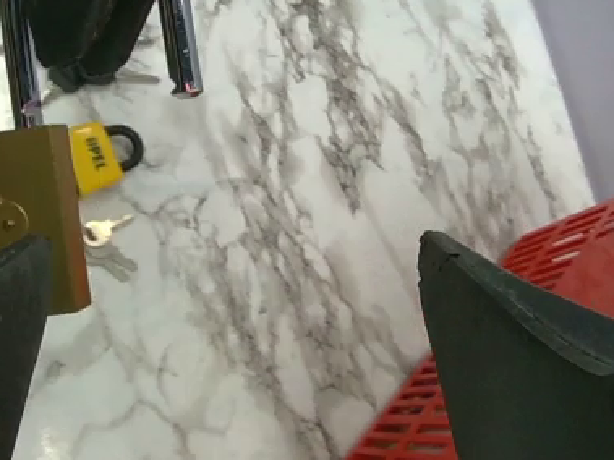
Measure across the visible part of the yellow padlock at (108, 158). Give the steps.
Physical size ≈ 4.0 cm
Opposite edges: (102, 125), (114, 184)
Size in the image = √((114 − 102)² + (184 − 125)²) = 60 px
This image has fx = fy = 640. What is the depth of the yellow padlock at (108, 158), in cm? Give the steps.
Depth = focal length × physical size ÷ size in the image = 640 × 4.0 ÷ 60 = 42.7 cm
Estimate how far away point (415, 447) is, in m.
0.41
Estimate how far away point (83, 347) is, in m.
0.40
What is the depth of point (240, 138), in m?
0.50
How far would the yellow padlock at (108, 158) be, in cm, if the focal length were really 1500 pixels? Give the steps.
Depth = focal length × physical size ÷ size in the image = 1500 × 4.0 ÷ 60 = 100.0 cm
